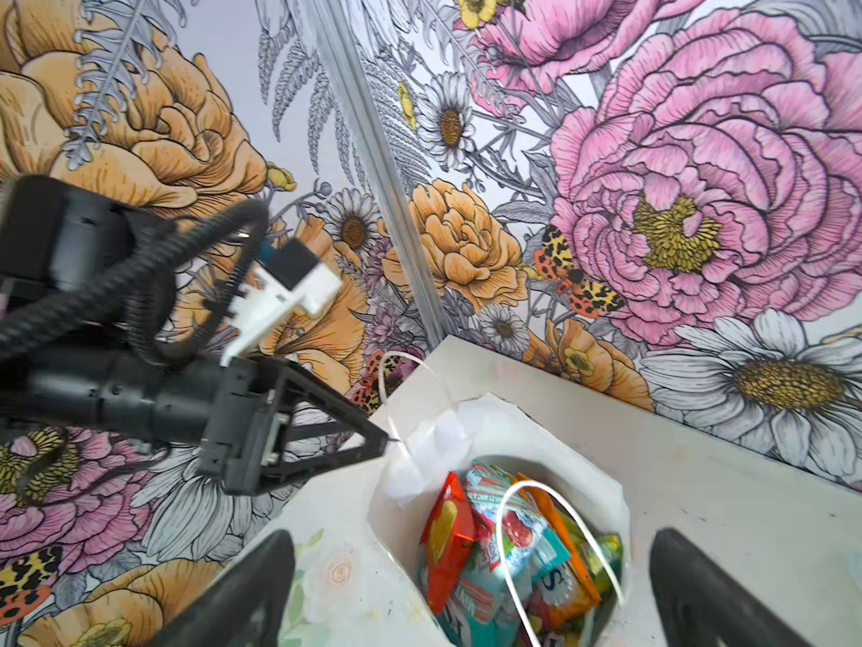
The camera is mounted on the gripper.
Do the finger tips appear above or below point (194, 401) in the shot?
below
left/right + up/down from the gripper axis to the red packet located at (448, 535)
1.0 inches to the left and 9.0 inches down
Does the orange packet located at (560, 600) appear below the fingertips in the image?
yes
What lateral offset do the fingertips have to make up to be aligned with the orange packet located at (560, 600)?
3.0 inches to the right
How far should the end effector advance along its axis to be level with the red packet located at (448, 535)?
roughly 6.8 inches
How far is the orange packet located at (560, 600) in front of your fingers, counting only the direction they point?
roughly 5.1 inches
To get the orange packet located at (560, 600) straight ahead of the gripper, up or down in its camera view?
down
